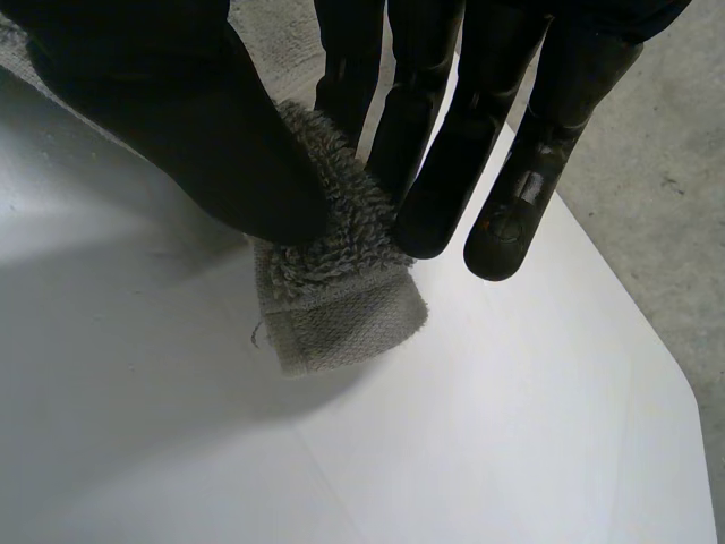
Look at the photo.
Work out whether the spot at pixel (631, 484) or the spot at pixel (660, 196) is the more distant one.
The spot at pixel (660, 196)
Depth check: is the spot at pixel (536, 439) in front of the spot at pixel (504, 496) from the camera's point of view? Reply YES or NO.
NO
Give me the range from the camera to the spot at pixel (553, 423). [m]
~0.253 metres
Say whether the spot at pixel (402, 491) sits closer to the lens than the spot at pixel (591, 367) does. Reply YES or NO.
YES
